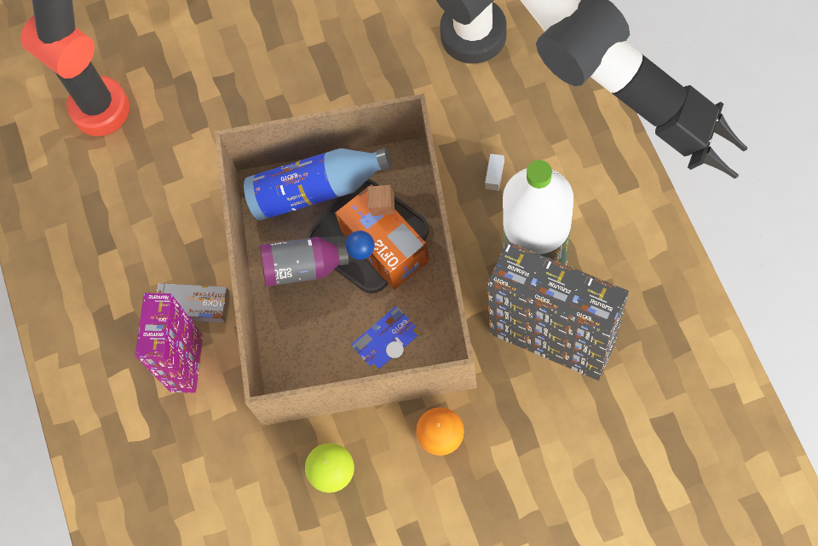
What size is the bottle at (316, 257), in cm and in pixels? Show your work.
True size: about 12.0 cm
Edges: (263, 265), (347, 253)
Size in pixels = sqrt((347 - 263)^2 + (265 - 253)^2) = 85 px
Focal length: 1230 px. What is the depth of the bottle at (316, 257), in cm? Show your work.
Distance from the camera = focal length * true size / size in pixels = 1230 * 12.0 / 85 = 173.6 cm
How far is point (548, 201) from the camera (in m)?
1.492
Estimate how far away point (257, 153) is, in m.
1.802
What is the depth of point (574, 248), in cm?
175.6
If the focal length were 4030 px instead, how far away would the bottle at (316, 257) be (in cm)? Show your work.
Distance from the camera = focal length * true size / size in pixels = 4030 * 12.0 / 85 = 568.9 cm
